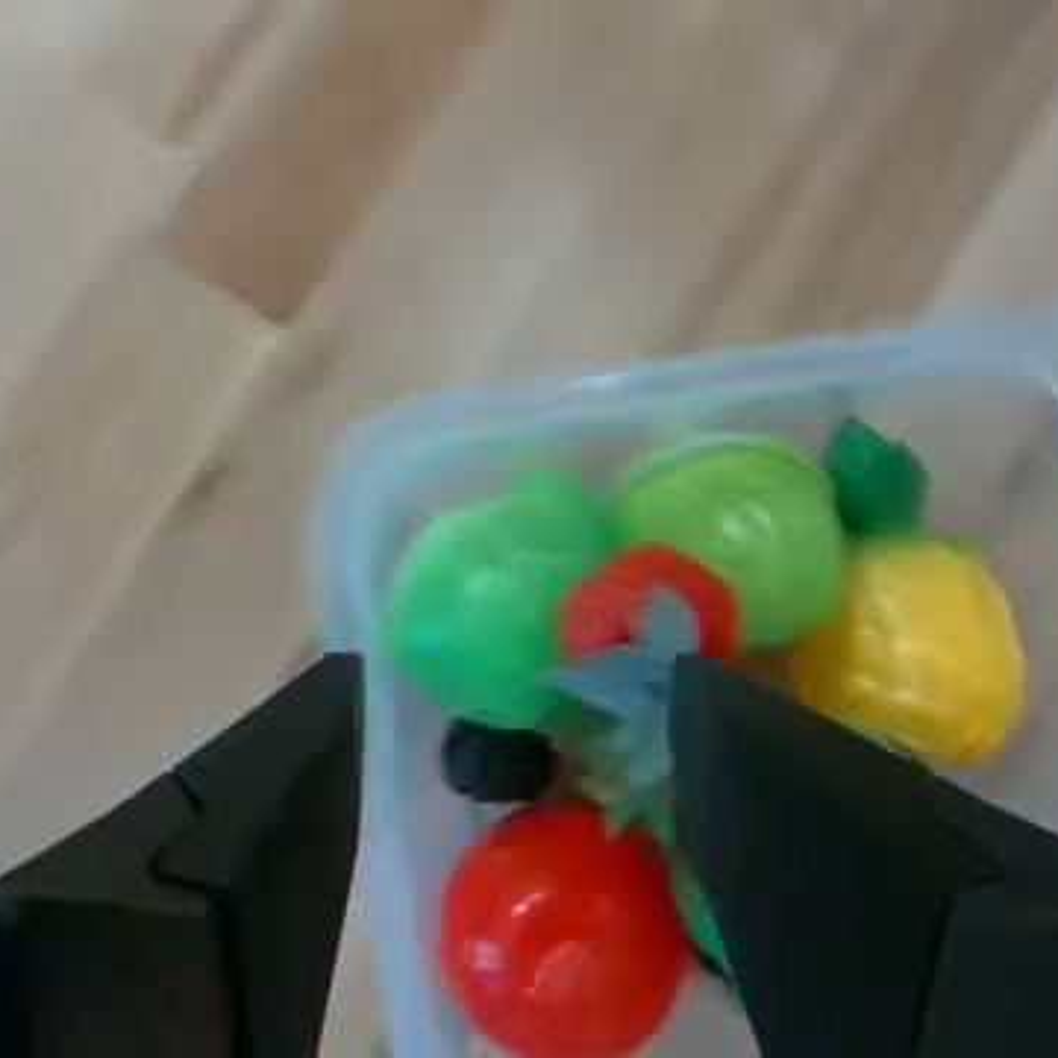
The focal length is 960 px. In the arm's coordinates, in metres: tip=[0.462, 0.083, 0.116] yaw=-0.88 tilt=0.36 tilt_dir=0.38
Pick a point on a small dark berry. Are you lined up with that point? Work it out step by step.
Small dark berry: pixel (495, 762)
Spot straight below the gripper: (454, 630)
Offset right in the image ≈ 0.012 m
Offset up in the image ≈ -0.034 m
Image right, in the arm's axes = (cos(yaw), sin(yaw)) = (cos(-0.88), sin(-0.88)) = (0.637, -0.771)
Image up, in the arm's axes = (-sin(yaw), cos(yaw)) = (0.771, 0.637)
Move = offset right × image right + offset up × image up = 0.012 × (0.637, -0.771) + (-0.034) × (0.771, 0.637) = (-0.019, -0.031) m
Goal = tip + move = (0.462, 0.083) + (-0.019, -0.031) = (0.443, 0.052) m
Distance to move = √((-0.019)² + (-0.031)²) = 0.036 m
Lined up (within 0.02 m)? 0.036 ≥ 0.02, so no
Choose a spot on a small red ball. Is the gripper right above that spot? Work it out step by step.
Small red ball: pixel (562, 921)
Spot straight below the gripper: (454, 630)
Offset right in the image ≈ 0.023 m
Offset up in the image ≈ -0.062 m
Image right, in the arm's axes = (cos(yaw), sin(yaw)) = (cos(-0.88), sin(-0.88)) = (0.637, -0.771)
Image up, in the arm's axes = (-sin(yaw), cos(yaw)) = (0.771, 0.637)
Move = offset right × image right + offset up × image up = 0.023 × (0.637, -0.771) + (-0.062) × (0.771, 0.637) = (-0.033, -0.057) m
Goal = tip + move = (0.462, 0.083) + (-0.033, -0.057) = (0.429, 0.026) m
Distance to move = √((-0.033)² + (-0.057)²) = 0.066 m
Lined up (within 0.02 m)? 0.066 ≥ 0.02, so no
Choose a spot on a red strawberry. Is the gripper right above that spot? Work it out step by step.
Red strawberry: pixel (606, 601)
Spot straight below the gripper: (454, 630)
Offset right in the image ≈ 0.026 m
Offset up in the image ≈ 0.007 m
Image right, in the arm's axes = (cos(yaw), sin(yaw)) = (cos(-0.88), sin(-0.88)) = (0.637, -0.771)
Image up, in the arm's axes = (-sin(yaw), cos(yaw)) = (0.771, 0.637)
Move = offset right × image right + offset up × image up = 0.026 × (0.637, -0.771) + 0.007 × (0.771, 0.637) = (0.022, -0.016) m
Goal = tip + move = (0.462, 0.083) + (0.022, -0.016) = (0.484, 0.067) m
Distance to move = √(0.022² + (-0.016)²) = 0.027 m
Lined up (within 0.02 m)? 0.027 ≥ 0.02, so no
